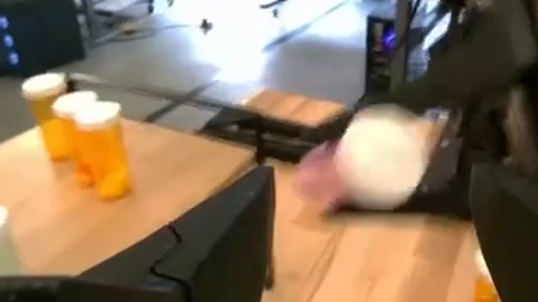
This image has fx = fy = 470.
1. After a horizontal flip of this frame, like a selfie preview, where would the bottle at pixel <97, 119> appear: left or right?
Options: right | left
right
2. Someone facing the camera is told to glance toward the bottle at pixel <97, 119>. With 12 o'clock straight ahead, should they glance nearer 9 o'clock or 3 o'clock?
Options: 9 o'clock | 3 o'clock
3 o'clock
